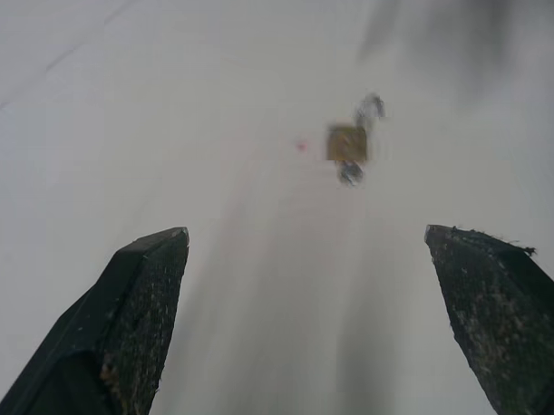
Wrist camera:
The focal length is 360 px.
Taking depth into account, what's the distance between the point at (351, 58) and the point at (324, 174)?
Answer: around 11.5 cm
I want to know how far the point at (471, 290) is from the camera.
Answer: around 8.0 cm
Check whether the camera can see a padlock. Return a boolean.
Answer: true
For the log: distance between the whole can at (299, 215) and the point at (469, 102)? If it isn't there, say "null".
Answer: null
